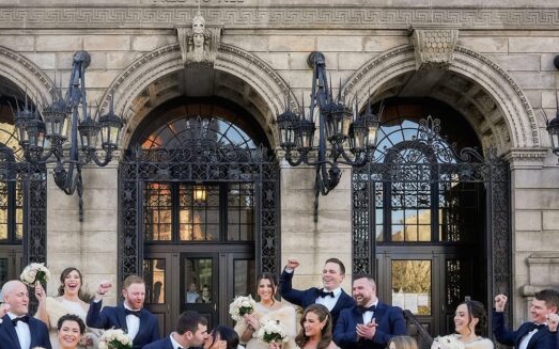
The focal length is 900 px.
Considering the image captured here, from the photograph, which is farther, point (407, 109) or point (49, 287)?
point (407, 109)

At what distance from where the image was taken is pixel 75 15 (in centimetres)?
1696

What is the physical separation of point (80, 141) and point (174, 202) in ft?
8.72

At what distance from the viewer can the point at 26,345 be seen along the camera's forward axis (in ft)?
26.6

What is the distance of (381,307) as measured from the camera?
9.11 meters

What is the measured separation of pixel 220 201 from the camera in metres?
18.5

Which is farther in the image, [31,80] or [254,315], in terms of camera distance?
[31,80]

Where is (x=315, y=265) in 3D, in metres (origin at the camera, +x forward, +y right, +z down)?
(16.81, 0.66, 1.69)

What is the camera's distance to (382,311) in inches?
357

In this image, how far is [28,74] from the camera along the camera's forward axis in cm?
1680

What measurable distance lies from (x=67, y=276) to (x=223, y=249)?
354 inches

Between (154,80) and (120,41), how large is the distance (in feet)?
3.30

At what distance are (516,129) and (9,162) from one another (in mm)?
9514

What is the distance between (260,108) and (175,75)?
1.80m

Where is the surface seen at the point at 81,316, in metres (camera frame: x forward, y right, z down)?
(9.38, -2.09, 1.51)

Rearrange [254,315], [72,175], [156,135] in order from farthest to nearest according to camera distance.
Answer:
[156,135] → [72,175] → [254,315]

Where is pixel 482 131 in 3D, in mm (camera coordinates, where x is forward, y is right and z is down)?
(18839, 4104, -862)

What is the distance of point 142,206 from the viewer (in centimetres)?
1712

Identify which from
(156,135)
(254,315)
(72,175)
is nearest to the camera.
(254,315)

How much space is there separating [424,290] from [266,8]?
6620 millimetres

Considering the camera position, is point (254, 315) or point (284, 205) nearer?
point (254, 315)

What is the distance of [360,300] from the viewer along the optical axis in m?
9.07

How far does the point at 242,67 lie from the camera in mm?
17179
